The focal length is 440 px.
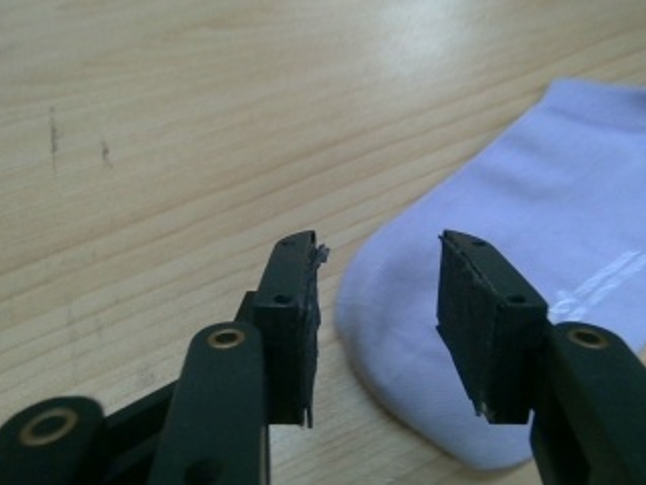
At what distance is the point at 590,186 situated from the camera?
165 mm

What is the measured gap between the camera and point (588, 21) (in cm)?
21.3

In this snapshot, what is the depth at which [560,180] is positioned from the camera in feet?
0.55

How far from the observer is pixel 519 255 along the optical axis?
0.15m

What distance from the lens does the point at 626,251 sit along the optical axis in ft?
0.48

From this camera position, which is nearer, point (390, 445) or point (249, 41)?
point (390, 445)

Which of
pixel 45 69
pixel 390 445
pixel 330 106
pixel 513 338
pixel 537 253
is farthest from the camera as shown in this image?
pixel 45 69

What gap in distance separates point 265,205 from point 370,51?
3.86 inches

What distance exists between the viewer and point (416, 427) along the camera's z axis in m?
0.12

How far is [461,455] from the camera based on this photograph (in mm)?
119

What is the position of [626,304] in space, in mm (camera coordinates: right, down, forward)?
(99, 20, 139)

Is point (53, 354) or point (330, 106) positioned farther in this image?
point (330, 106)

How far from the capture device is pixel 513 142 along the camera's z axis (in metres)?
0.18

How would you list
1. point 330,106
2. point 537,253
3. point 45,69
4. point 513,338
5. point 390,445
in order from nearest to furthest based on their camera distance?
1. point 513,338
2. point 390,445
3. point 537,253
4. point 330,106
5. point 45,69

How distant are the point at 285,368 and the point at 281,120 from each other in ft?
0.45

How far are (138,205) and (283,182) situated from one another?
0.06 m

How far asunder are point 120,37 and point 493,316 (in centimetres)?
23.5

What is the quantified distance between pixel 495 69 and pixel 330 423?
169 mm

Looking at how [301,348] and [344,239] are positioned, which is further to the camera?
[344,239]

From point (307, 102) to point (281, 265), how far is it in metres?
0.13

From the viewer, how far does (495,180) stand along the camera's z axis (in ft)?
0.55

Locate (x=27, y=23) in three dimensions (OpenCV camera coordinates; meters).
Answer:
(-0.159, -0.118, 0.237)

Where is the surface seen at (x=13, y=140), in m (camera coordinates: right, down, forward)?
(-0.136, -0.045, 0.194)
